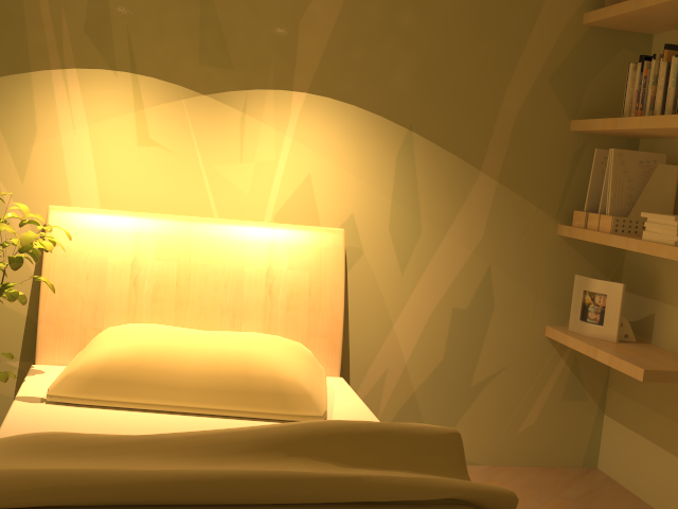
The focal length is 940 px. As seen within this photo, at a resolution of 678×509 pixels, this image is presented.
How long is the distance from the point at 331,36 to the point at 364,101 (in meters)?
0.26

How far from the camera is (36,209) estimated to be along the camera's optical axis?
10.6 feet

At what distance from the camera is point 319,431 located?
2.22m

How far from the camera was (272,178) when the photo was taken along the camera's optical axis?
3385 millimetres

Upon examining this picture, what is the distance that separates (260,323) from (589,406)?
143cm

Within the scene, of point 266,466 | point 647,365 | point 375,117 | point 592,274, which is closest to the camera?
point 266,466

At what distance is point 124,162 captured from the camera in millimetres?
3276

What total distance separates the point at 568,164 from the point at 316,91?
3.34 ft

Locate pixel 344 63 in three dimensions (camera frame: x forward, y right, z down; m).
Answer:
(3.39, 0.02, -0.69)

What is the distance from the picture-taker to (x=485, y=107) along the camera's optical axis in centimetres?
352

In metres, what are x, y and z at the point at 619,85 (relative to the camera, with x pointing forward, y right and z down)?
(3.61, 1.08, -0.65)

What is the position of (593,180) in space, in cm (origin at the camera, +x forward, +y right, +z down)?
(348, 95, -27)

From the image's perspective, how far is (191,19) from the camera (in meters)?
3.27

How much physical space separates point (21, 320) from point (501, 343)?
69.6 inches

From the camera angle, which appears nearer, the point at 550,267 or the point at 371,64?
the point at 371,64

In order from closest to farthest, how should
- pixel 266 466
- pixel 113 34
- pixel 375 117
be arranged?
1. pixel 266 466
2. pixel 113 34
3. pixel 375 117

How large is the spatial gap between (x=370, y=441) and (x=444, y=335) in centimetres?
141

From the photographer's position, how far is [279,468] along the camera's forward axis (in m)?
2.14

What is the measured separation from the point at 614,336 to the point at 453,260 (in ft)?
2.15

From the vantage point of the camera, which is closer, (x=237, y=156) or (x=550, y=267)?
(x=237, y=156)

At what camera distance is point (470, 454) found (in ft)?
12.0

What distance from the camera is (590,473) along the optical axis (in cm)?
370

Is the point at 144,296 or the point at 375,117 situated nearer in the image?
the point at 144,296
